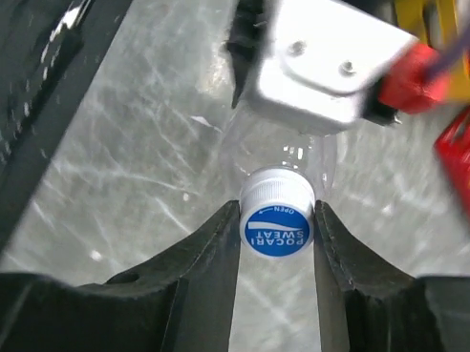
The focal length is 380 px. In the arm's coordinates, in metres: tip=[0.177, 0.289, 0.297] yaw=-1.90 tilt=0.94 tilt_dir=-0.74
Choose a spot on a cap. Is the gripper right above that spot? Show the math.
Cap: pixel (277, 195)
Going straight down, the gripper lands at: (276, 210)
Gap right in the image ≈ -0.004 m
Gap up in the image ≈ 0.007 m
Image right, in the arm's axes = (cos(yaw), sin(yaw)) = (cos(-1.90), sin(-1.90)) = (-0.323, -0.946)
Image up, in the arm's axes = (-sin(yaw), cos(yaw)) = (0.946, -0.323)
Move = gap right × image right + gap up × image up = -0.004 × (-0.323, -0.946) + 0.007 × (0.946, -0.323) = (0.008, 0.002) m
New position = tip + move = (0.177, 0.289) + (0.008, 0.002) = (0.185, 0.291) m
Distance to move = √(0.008² + 0.002²) = 0.008 m
Lined up (within 0.02 m)? 0.008 < 0.02, so yes
